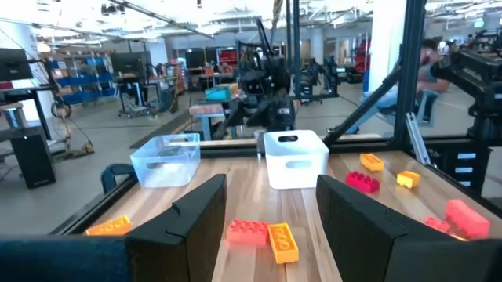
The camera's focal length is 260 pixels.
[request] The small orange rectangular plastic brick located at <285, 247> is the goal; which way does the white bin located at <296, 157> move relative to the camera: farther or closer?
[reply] Closer
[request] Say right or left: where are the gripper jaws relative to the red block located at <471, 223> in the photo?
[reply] Left
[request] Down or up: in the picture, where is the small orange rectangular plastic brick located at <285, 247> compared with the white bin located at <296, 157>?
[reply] Down
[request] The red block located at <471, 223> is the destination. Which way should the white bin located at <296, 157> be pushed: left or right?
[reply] Right
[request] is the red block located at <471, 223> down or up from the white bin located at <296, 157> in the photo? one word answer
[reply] Down
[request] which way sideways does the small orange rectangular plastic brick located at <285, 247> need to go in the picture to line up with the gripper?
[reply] Left
